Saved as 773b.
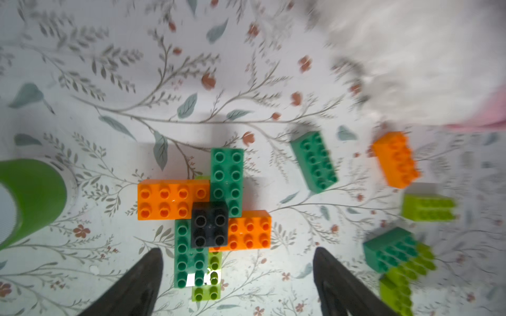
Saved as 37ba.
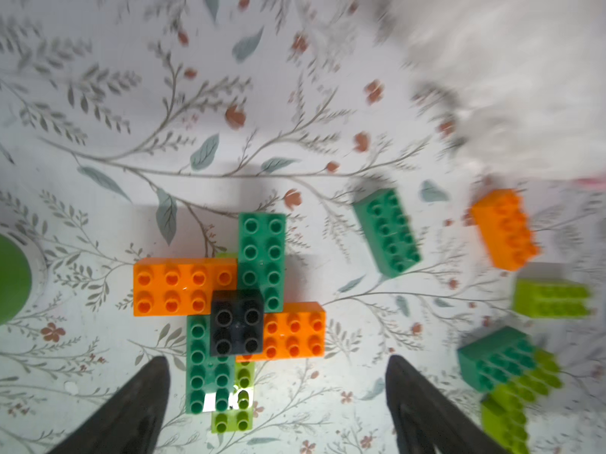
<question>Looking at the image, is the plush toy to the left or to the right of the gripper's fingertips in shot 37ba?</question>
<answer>right</answer>
